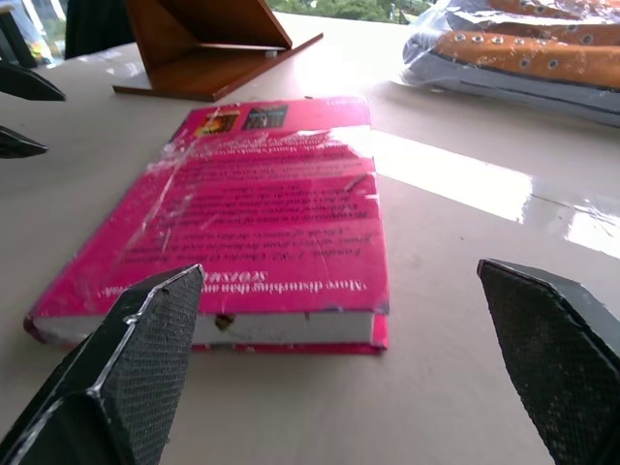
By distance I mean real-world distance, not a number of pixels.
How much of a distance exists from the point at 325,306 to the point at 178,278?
0.240ft

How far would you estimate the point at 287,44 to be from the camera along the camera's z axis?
21.01 inches

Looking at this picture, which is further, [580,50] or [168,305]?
[580,50]

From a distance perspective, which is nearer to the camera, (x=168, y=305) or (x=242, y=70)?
(x=168, y=305)

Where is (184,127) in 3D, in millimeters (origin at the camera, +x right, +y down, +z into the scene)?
(-98, -87, 313)

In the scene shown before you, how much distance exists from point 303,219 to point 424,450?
11.2cm

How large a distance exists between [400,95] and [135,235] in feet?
0.991

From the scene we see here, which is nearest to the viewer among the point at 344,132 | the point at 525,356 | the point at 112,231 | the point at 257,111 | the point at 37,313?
the point at 525,356

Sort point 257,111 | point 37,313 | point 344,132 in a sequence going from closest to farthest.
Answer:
point 37,313, point 344,132, point 257,111

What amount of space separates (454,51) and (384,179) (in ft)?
0.614

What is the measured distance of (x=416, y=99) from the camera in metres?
0.379

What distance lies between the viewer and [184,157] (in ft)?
0.882

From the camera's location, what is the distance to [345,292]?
0.153 meters

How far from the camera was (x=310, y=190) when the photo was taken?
21.5cm

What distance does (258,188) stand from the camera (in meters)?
0.223

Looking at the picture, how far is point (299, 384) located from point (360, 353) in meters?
0.029

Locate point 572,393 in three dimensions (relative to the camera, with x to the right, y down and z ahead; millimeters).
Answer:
(46, 28, 65)

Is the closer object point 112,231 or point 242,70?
point 112,231

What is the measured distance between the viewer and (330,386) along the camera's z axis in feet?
0.503

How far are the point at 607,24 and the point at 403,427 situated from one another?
33.9 centimetres

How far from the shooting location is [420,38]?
399 mm

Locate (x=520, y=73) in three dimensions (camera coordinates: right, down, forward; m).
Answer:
(0.187, -0.139, 0.326)

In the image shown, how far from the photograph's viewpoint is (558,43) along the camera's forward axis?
1.028 feet
